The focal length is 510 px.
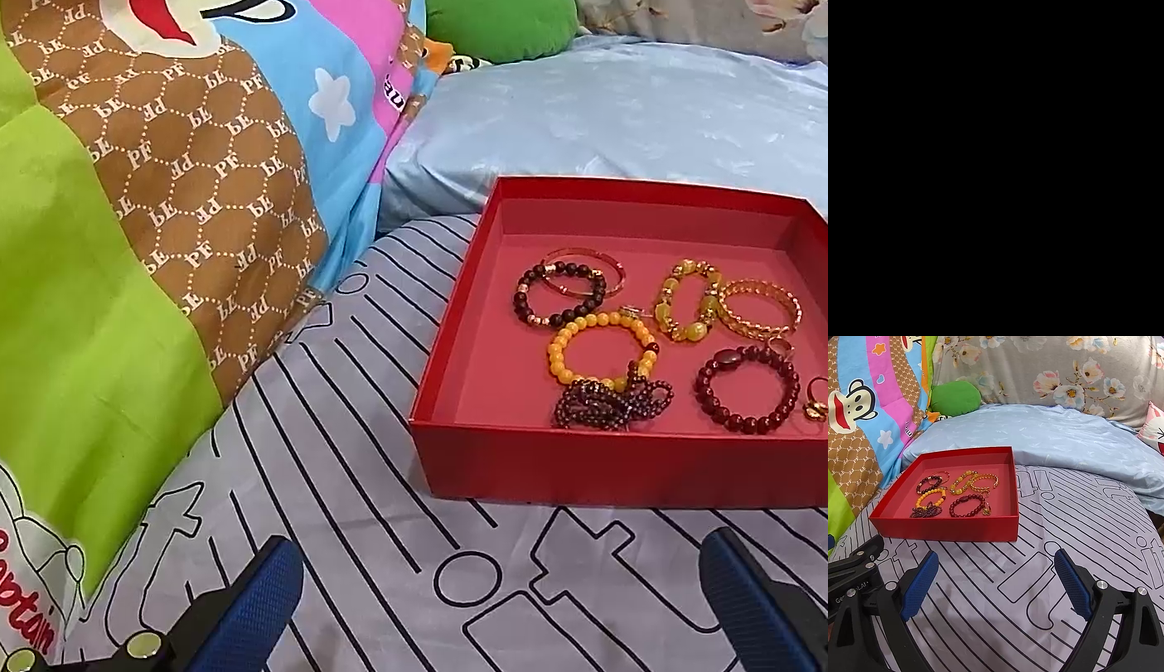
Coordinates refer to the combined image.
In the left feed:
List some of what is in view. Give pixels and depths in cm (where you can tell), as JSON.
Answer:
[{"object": "maroon beaded bracelet", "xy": [745, 389]}, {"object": "small gold ring", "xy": [822, 398]}, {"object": "orange beaded bracelet", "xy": [599, 352]}, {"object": "gold chain bracelet", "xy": [757, 308]}, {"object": "dark beaded bracelet", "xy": [554, 294]}, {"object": "red tray", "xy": [670, 468], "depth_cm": 16.5}]

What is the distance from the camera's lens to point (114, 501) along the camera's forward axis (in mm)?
226

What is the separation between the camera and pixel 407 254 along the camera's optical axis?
1.269ft

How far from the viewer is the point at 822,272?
0.862ft

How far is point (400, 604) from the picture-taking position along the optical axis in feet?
0.58

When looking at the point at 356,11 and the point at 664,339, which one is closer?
the point at 664,339

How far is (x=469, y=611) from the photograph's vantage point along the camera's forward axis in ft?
0.56

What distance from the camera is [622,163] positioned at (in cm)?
37.5

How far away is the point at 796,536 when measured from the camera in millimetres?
155

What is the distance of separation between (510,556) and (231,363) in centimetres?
19.9

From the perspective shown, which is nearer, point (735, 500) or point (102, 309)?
point (735, 500)

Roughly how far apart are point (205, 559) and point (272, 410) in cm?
9.3

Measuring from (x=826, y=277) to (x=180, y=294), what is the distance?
404 millimetres

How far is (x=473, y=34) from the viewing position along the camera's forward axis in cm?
80.0

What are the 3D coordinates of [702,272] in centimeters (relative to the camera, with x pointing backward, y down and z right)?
(-30.6, -4.7, 19.4)

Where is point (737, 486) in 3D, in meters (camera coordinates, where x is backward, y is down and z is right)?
(-0.163, 0.057, 0.125)

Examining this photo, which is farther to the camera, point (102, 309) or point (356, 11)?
point (356, 11)

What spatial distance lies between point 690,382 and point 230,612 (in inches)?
9.34
